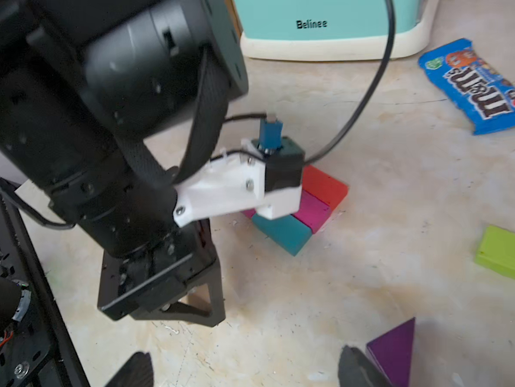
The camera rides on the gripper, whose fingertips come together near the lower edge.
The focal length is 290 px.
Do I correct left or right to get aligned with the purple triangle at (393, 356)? Right.
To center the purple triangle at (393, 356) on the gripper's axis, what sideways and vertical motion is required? 105 millimetres to the right; 97 millimetres down.
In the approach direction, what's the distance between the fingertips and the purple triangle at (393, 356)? Around 77 millimetres.
